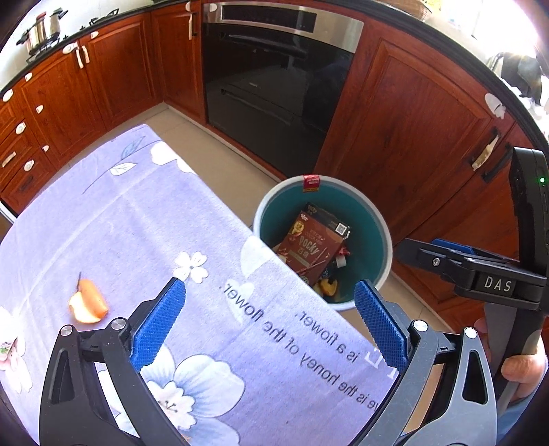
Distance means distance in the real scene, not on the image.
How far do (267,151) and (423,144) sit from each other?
0.562 metres

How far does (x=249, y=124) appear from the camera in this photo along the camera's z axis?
746 mm

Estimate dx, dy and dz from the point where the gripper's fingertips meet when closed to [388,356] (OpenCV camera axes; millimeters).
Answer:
(49, 20, -67)

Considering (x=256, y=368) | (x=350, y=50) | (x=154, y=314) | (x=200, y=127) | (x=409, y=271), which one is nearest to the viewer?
(x=154, y=314)

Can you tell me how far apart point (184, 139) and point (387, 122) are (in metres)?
0.972

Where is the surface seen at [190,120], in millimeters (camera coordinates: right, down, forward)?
(-451, -597, 1064)

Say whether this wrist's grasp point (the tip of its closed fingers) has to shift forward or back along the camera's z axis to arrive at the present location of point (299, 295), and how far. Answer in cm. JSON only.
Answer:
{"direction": "forward", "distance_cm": 7.9}

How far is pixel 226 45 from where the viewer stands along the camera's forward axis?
20.57 inches

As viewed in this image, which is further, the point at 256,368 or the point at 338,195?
the point at 338,195

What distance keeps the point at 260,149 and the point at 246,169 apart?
0.502ft

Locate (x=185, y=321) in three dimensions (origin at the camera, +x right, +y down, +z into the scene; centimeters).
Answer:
(-8.2, 9.8, 18.2)

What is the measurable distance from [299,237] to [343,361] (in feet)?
0.853

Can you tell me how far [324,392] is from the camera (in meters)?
0.156

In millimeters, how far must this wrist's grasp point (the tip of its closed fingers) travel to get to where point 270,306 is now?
86

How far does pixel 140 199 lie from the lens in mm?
247

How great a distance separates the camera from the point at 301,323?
19.4cm

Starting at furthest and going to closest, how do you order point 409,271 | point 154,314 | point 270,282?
point 409,271 > point 270,282 > point 154,314

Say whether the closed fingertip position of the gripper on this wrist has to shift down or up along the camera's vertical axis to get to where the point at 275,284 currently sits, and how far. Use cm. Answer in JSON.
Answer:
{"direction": "down", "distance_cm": 2.9}

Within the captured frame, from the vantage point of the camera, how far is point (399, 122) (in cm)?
37.0

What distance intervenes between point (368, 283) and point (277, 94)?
62.8cm

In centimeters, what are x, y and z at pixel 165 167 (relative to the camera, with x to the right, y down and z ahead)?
(-15.3, -8.2, 27.9)

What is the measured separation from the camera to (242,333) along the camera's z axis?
7.24 inches

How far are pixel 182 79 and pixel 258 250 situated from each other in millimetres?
1032

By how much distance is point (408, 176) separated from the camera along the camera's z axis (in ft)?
1.429

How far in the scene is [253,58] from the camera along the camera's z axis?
50.8 centimetres

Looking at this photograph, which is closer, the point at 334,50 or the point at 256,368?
the point at 256,368

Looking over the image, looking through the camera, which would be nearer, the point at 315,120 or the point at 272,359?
the point at 272,359
